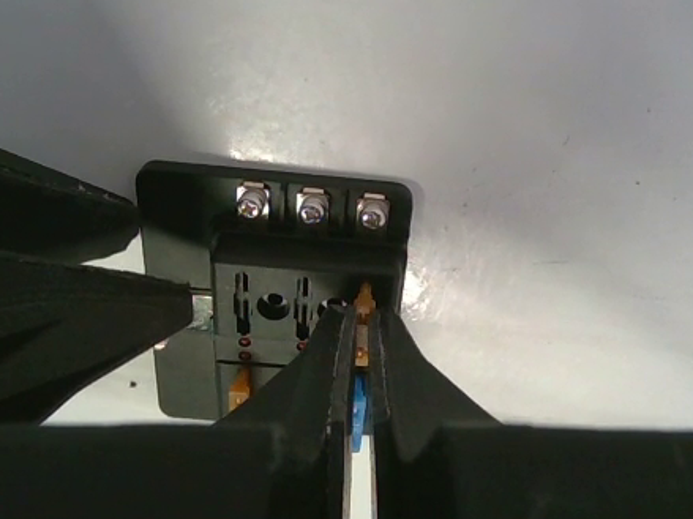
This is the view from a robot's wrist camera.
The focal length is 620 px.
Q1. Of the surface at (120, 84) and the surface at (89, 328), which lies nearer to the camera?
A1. surface at (89, 328)

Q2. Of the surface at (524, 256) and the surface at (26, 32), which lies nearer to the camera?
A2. surface at (26, 32)

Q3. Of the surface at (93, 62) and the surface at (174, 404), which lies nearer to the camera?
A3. surface at (93, 62)

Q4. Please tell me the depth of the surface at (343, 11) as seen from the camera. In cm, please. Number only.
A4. 13.3

